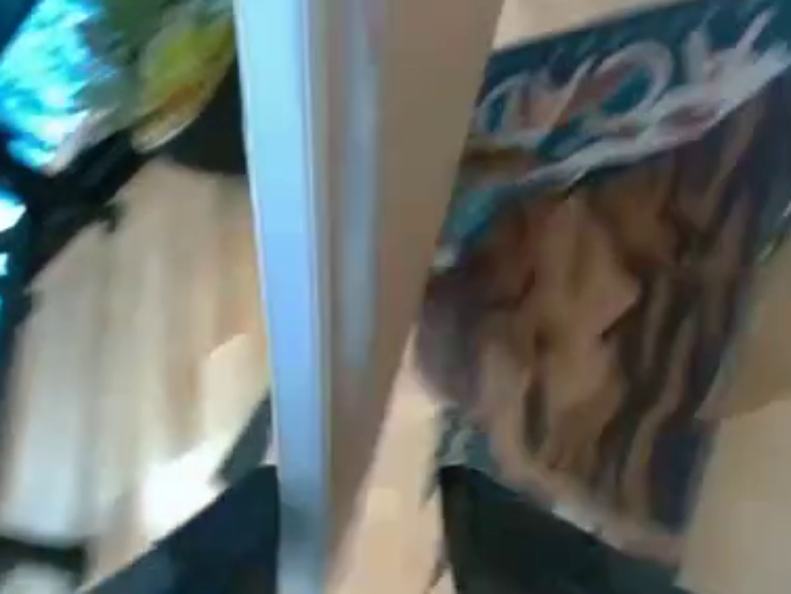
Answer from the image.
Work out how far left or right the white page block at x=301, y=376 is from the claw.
For the white page block at x=301, y=376: 1.1 cm left.

